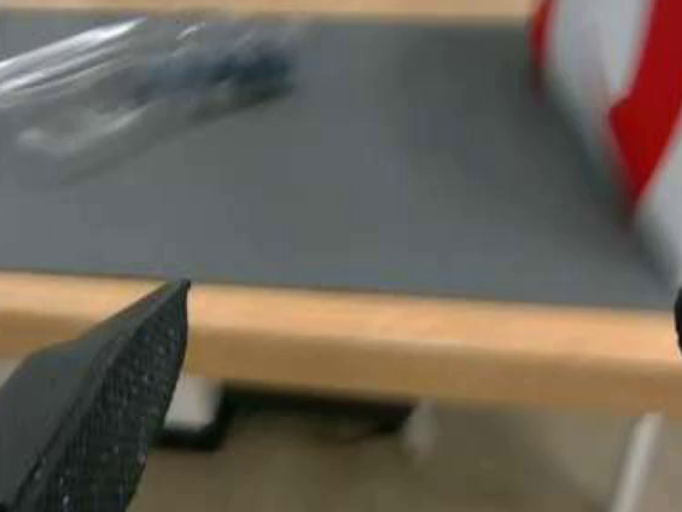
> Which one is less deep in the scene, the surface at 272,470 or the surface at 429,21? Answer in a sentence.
Between the surface at 272,470 and the surface at 429,21, the one that comes first in depth is the surface at 429,21.
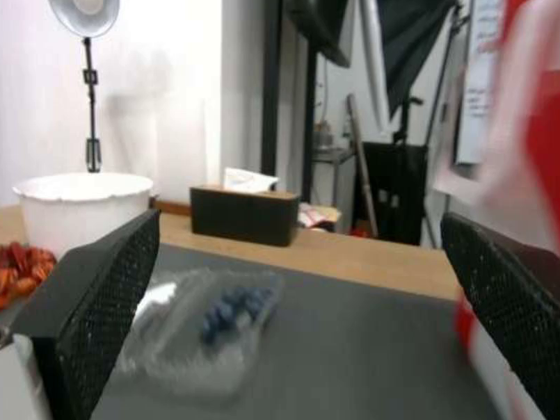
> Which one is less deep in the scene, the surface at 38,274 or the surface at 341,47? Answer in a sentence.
Between the surface at 38,274 and the surface at 341,47, the one that comes first in depth is the surface at 38,274.
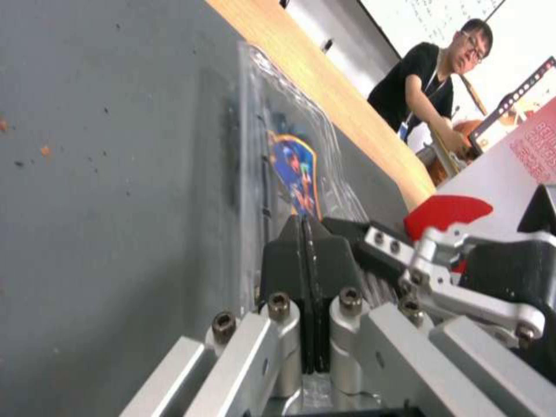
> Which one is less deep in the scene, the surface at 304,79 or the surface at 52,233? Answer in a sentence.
Between the surface at 304,79 and the surface at 52,233, the one that comes first in depth is the surface at 52,233.
